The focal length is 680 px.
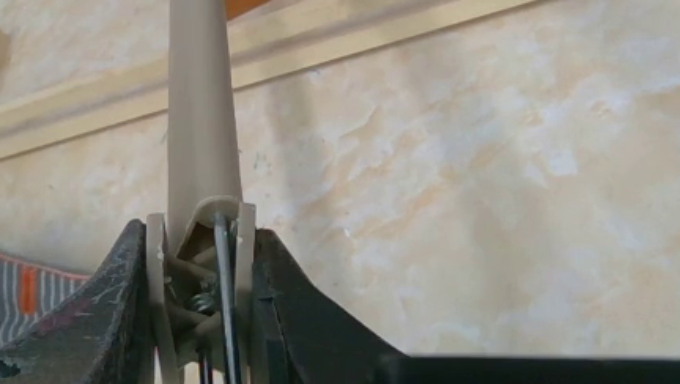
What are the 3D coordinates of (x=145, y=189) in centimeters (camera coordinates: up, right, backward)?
(0.1, -12.5, -42.5)

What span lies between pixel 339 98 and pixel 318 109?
0.013 m

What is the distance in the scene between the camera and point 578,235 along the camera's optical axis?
308mm

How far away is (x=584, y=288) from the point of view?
297 mm

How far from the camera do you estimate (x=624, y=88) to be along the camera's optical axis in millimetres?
327

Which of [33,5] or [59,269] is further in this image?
[33,5]

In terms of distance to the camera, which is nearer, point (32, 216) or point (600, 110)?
point (600, 110)

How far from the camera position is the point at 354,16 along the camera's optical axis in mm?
382

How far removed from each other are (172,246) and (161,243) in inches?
0.70

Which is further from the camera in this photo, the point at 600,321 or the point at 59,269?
the point at 59,269

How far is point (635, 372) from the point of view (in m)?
0.038

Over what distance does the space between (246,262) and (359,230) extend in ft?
0.703

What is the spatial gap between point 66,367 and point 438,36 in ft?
1.106

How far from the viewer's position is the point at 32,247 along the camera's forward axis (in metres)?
0.447

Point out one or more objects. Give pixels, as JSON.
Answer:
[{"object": "hanger", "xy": [202, 35]}]

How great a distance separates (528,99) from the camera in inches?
13.53

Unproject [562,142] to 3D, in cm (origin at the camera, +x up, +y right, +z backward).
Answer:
(2.3, 9.9, -32.8)

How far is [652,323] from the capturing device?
0.283 metres
